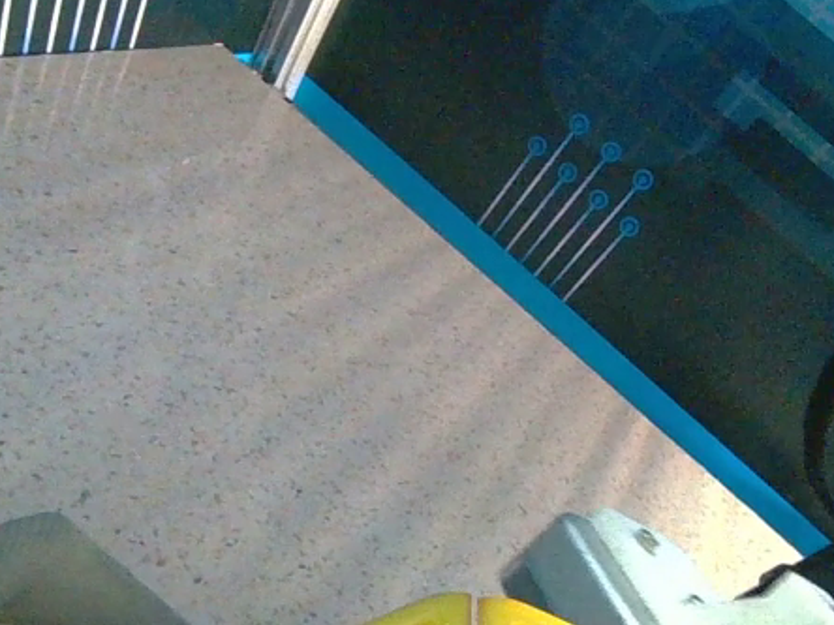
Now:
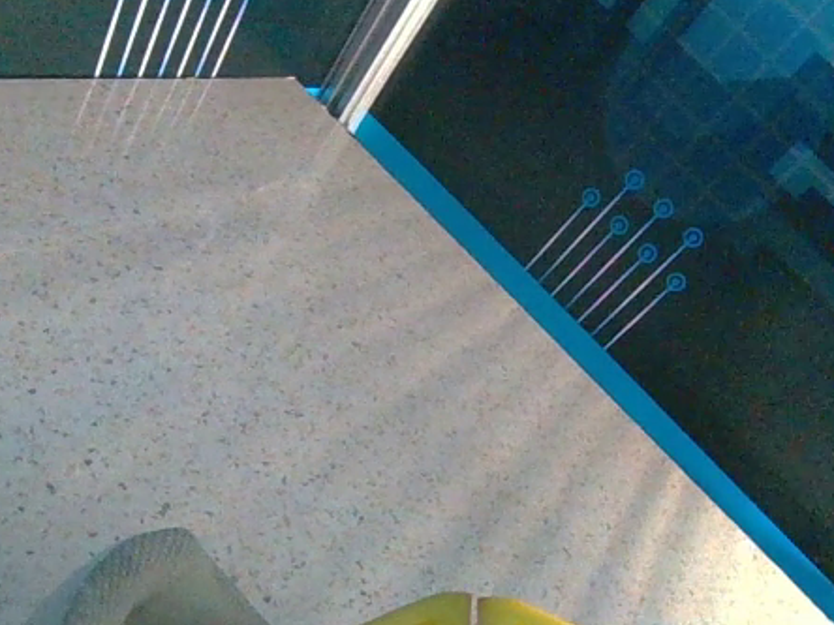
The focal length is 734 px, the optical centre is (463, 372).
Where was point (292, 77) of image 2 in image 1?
[219, 44]
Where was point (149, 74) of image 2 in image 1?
[59, 49]
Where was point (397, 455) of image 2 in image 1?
[338, 423]
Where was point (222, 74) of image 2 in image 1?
[141, 45]
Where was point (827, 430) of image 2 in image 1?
[791, 367]
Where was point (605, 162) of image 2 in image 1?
[548, 108]
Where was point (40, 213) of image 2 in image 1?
out of view
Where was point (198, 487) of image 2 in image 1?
[120, 471]
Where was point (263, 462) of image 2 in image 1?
[192, 441]
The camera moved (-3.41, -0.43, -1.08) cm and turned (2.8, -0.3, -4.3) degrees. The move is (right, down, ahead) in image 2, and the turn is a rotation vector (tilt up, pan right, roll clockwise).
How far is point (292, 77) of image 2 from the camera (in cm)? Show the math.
In image 1: (219, 44)
Lens distortion: small
Corrected for the turn = (219, 44) rotated by (-2.8, 0.3, 4.3) degrees = (252, 70)
Parallax in x = 252 - 292 = -40 px
Pixels from centre = 252 - 463 = -211 px
Depth = (focal length × move right - pixels from centre × move ahead) / parallax = (734 × (-3.41) - (-211) × (-1.08)) / (-40) = (-2502.94 - 227.88) / (-40) = -2730.82 / (-40) = 68.3 cm
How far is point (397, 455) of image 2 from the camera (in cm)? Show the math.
In image 1: (338, 423)
Lens distortion: small
Corrected for the turn = (338, 423) rotated by (-2.8, 0.3, 4.3) degrees = (337, 450)
Parallax in x = 337 - 397 = -60 px
Pixels from centre = 337 - 463 = -126 px
Depth = (focal length × move right - pixels from centre × move ahead) / parallax = (734 × (-3.41) - (-126) × (-1.08)) / (-60) = (-2502.94 - 136.08) / (-60) = -2639.02 / (-60) = 44.0 cm
